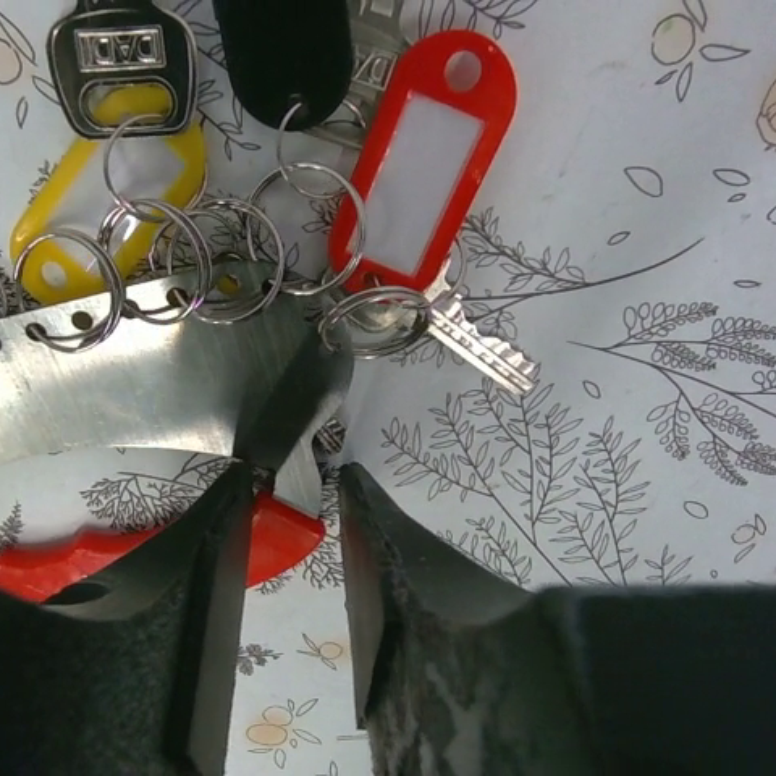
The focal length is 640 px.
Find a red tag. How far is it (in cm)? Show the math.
Location: (440, 128)
Opposite edges: (375, 283), (477, 35)
Span in the image = √((477 − 375)² + (283 − 35)²) = 268 px
True span ≈ 4.6 cm
Depth = focal length × true span ÷ span in the image = 640 × 4.6 ÷ 268 = 11.0 cm
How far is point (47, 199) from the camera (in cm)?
12.1
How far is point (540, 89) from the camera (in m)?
0.112
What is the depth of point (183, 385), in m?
0.139
